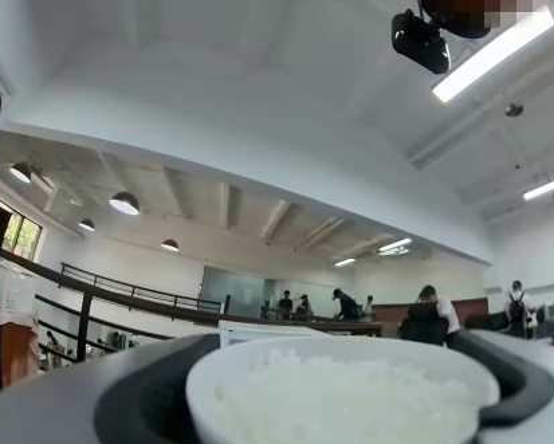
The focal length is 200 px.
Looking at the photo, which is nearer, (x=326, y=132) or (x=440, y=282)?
(x=326, y=132)

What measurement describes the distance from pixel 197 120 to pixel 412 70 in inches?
103.60

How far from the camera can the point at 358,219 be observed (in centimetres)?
238.3

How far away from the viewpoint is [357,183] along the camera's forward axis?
96.89 inches

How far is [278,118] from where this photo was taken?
2.466 metres

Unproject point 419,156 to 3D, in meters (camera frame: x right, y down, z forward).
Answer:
(2.338, -1.186, 2.801)

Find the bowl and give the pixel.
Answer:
(341, 424)

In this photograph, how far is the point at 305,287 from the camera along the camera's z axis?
726.2 centimetres

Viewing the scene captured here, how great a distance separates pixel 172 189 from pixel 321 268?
18.311ft

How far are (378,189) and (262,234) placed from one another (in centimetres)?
539.1

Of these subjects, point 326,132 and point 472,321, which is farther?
point 326,132

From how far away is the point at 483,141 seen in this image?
2125mm

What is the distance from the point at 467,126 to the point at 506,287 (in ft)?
12.911

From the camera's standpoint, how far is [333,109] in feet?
9.121

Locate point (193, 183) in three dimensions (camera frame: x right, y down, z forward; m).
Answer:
(-2.294, -1.059, 5.631)

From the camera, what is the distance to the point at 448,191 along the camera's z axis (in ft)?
10.348

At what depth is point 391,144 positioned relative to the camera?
2.982m

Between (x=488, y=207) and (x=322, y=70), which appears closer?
(x=322, y=70)
